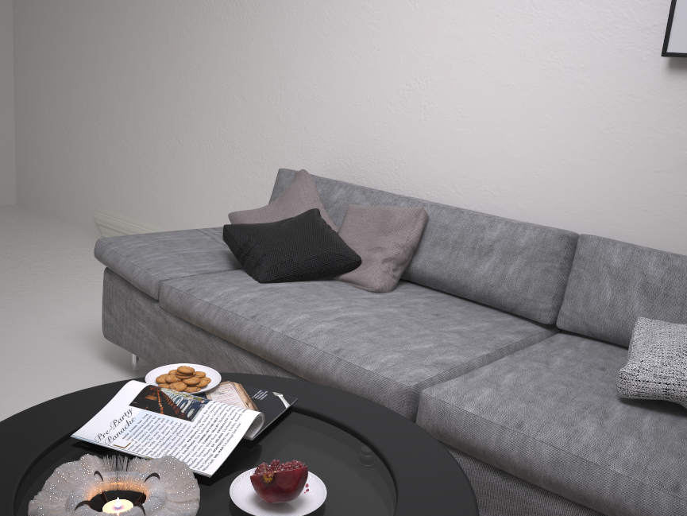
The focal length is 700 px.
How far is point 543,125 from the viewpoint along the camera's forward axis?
2.66m

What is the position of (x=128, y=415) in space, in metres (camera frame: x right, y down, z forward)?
(-0.43, 0.31, 1.42)

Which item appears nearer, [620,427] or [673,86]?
[620,427]

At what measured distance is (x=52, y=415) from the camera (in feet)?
4.73

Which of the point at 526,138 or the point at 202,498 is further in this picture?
the point at 526,138

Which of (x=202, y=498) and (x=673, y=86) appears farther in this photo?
(x=673, y=86)

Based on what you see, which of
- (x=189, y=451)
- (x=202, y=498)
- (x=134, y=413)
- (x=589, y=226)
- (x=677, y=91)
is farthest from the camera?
(x=589, y=226)

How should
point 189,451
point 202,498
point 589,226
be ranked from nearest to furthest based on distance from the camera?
point 202,498
point 189,451
point 589,226

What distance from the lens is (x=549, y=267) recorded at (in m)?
2.33

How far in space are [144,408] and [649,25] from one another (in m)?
2.04

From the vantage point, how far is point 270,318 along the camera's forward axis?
2165 millimetres

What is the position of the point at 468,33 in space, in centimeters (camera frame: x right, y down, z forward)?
(51, -91, 284)

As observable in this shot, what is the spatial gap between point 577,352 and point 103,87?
372cm

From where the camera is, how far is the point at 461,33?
2.86 m

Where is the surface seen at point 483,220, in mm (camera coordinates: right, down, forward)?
(504, -135, 2517)

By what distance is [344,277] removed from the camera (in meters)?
2.56

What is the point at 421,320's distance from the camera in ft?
7.33

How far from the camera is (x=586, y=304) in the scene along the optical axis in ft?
7.34

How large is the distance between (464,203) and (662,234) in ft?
2.69

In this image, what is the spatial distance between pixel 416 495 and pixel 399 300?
1.20 meters

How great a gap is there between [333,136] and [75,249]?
2062mm

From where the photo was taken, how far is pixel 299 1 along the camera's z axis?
3.44 metres

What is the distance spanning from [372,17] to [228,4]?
101 cm
